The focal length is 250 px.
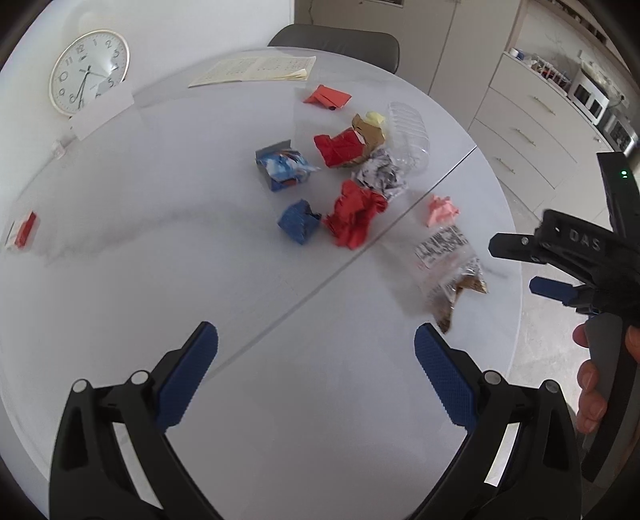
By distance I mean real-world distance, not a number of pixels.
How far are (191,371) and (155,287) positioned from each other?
19.0cm

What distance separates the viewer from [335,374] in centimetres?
20.0

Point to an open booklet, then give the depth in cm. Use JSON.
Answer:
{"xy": [256, 70], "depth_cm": 47.6}

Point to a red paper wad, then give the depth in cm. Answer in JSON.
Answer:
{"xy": [354, 216], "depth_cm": 24.0}

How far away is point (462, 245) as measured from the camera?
219mm

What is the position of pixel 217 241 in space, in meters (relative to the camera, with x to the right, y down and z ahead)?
(-0.107, -0.021, 0.252)

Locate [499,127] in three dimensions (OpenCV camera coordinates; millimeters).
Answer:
(1287, -945, 1186)

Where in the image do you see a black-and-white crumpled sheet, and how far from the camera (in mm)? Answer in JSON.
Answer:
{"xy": [380, 174], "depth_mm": 258}

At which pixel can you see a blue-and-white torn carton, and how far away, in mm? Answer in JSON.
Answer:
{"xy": [282, 166], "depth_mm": 263}

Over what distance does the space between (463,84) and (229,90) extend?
1.683m

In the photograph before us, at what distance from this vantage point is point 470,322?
22.5 centimetres

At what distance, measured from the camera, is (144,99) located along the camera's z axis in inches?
17.23

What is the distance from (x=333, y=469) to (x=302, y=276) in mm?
188

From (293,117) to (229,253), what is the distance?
0.268 m

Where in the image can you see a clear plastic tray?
(410, 132)

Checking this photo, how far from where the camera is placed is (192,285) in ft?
0.750

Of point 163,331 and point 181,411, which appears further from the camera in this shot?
point 163,331

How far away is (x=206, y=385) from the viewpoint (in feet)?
0.615

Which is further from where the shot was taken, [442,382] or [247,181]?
[247,181]

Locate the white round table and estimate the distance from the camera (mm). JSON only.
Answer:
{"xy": [140, 280], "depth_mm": 226}

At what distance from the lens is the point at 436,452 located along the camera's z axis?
164 millimetres

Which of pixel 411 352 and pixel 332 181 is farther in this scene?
pixel 332 181

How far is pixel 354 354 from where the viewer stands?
0.209 meters
